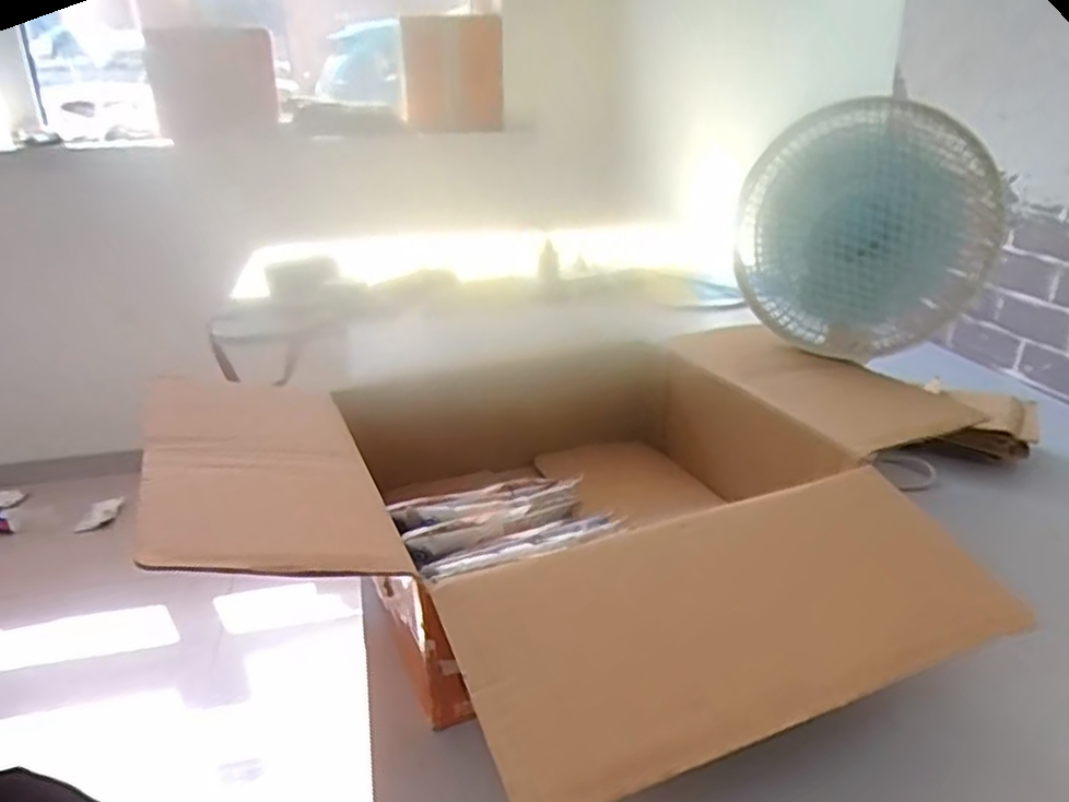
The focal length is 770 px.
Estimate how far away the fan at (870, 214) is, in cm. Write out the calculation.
Edge pixels: (733, 231), (1006, 229)
Actual size ~ 24.2 cm
Size in pixels = sqrt((1006 - 733)**2 + (231 - 229)**2) = 273 px
Distance from the camera = focal length * actual size / size in pixels = 770 * 24.2 / 273 = 68.3 cm
